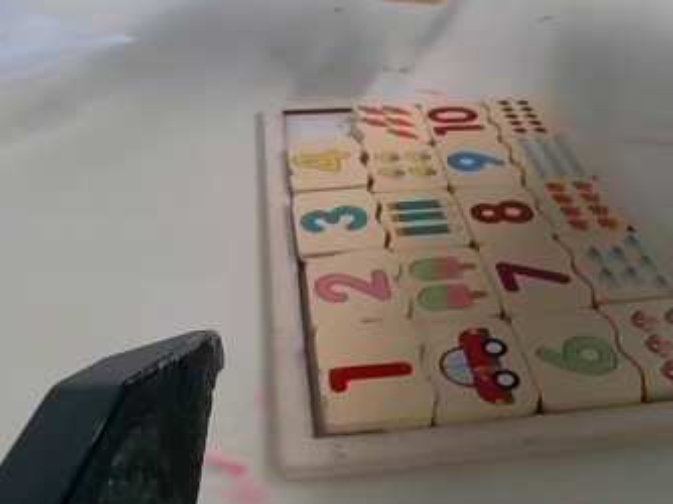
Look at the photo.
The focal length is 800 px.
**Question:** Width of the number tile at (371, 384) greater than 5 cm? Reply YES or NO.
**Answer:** NO

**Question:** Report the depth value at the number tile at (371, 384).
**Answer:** 20.2 cm

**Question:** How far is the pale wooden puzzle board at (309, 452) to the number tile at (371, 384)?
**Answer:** 2.5 cm

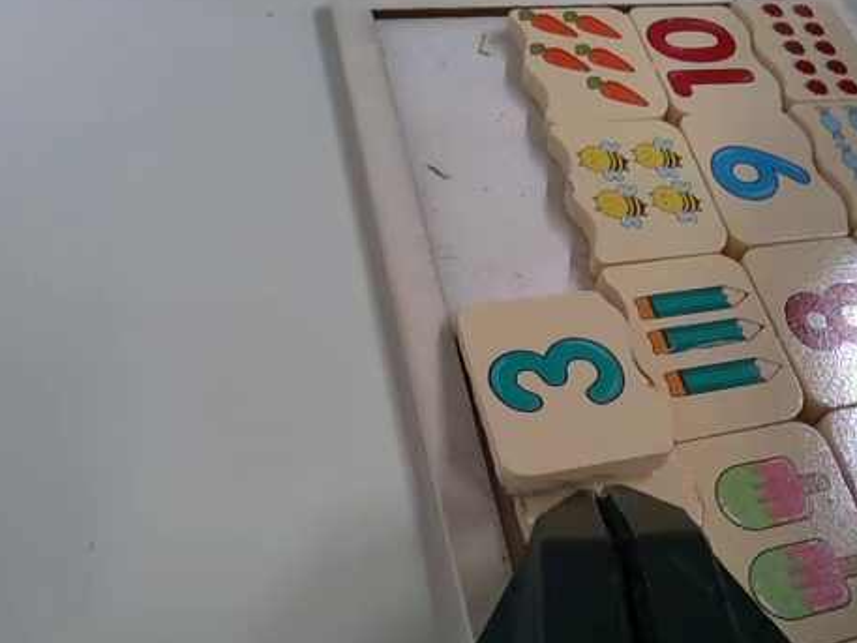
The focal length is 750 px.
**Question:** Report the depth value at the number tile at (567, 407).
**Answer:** 11.7 cm

